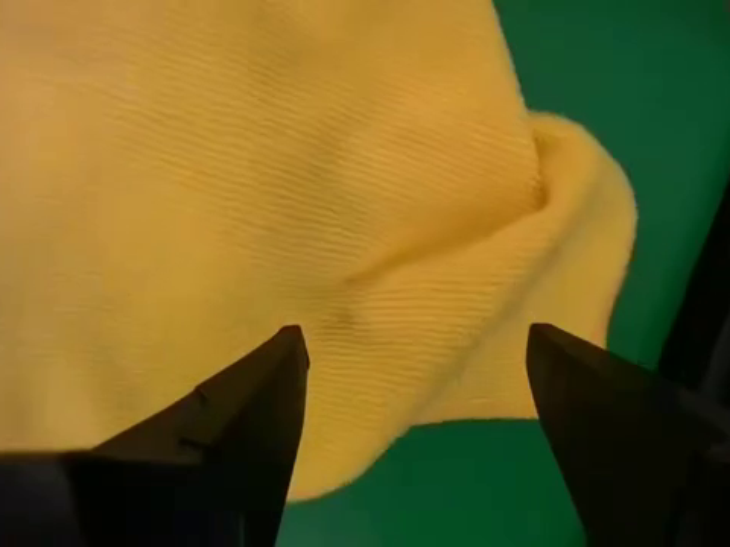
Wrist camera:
What's the camera depth reading for the point at 715,189? Answer in a sentence. I'd estimate 14.9 centimeters.
What's the depth to the yellow towel near 189,199? Answer in a sentence. That's 12.5 centimeters.
What's the range from the camera to the point at 443,426? Answer in a sentence. The depth is 15.9 centimeters.
The point at 457,107 or the point at 659,325, which one's closer? Tell me briefly. The point at 457,107, by the look of it.
Tell me how far into the scene the point at 447,239 sits, measured from the camera. Answer in a sentence. It's roughly 12.8 centimeters from the lens.
please estimate depth for the point at 665,286
Tell me briefly. Approximately 15.5 centimeters.
How far does the point at 457,107 sit from the yellow towel near 189,199? Answer in a sentence. I get 7.1 centimeters.
Distance between the point at 490,371 and the point at 443,426 please
Tell me briefly. Roughly 2.8 centimeters in a straight line.
